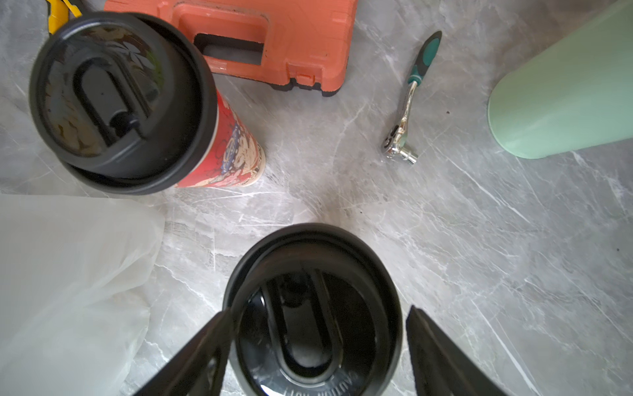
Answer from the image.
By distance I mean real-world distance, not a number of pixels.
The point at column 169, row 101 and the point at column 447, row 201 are 0.29 meters apart.
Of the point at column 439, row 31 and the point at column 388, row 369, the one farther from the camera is the point at column 439, row 31.
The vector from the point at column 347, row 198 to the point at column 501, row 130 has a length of 0.20 meters.
